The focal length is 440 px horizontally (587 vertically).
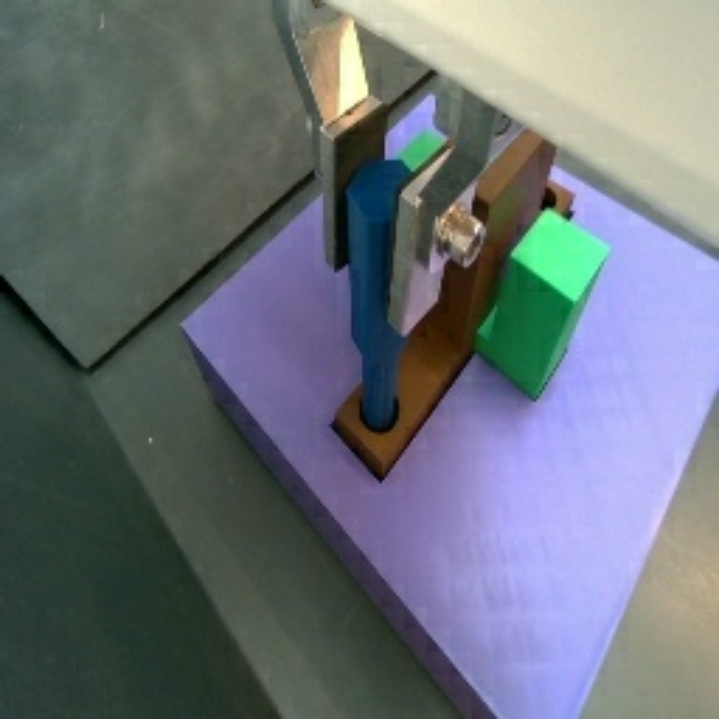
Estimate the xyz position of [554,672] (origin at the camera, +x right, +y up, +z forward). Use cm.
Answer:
(7.7, -8.7, 16.4)

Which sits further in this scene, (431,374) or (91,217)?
(91,217)

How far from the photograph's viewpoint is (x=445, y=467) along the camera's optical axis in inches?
7.95

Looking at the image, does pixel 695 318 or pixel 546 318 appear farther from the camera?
pixel 695 318

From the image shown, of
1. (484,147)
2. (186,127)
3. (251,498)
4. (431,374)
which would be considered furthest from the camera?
(186,127)

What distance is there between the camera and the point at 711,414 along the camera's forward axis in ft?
0.868

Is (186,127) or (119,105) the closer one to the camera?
(119,105)

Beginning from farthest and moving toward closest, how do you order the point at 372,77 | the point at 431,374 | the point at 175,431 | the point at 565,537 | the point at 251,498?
the point at 372,77, the point at 175,431, the point at 251,498, the point at 431,374, the point at 565,537

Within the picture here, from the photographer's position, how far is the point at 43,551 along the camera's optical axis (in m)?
0.157

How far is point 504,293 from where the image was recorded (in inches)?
7.70

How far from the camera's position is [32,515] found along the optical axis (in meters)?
0.166

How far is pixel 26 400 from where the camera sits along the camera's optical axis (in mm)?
220

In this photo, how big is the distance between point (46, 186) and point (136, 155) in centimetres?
5.8

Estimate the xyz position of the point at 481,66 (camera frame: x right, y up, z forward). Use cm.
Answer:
(2.1, 3.6, 7.1)

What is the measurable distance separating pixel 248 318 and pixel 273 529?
0.090 m

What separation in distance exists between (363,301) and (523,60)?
0.290ft

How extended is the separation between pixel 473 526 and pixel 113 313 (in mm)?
261

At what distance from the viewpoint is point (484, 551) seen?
184 millimetres

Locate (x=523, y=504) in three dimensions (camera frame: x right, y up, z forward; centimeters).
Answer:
(7.6, -4.7, 19.2)

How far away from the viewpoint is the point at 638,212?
1.135 feet

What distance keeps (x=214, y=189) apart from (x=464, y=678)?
0.296 meters

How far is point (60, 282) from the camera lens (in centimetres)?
29.0

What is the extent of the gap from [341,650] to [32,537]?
0.458ft
